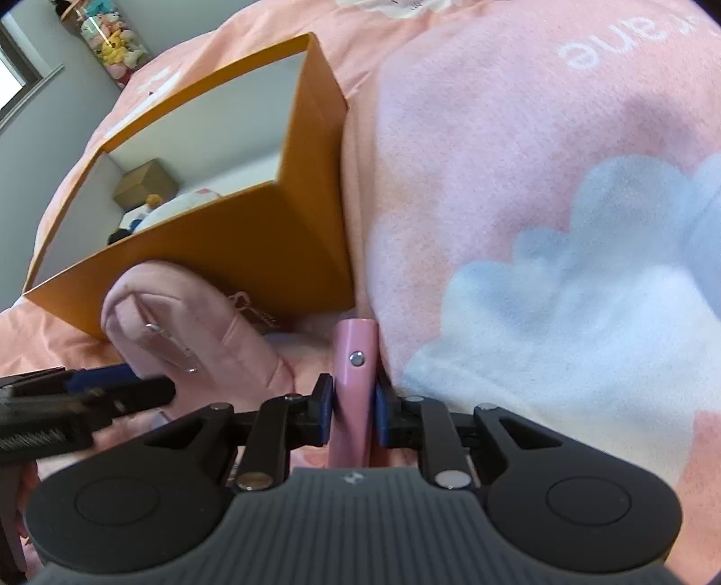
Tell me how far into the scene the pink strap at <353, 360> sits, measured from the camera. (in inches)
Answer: Estimated at 5.2 in.
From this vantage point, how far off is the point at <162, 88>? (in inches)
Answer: 17.6 in from the camera.
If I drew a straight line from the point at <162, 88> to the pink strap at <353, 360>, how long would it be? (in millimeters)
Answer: Roughly 627 mm.
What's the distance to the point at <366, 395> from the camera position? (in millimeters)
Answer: Around 126 mm.
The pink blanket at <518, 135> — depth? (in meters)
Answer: About 0.099 m from the camera.
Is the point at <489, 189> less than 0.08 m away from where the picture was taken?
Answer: Nope
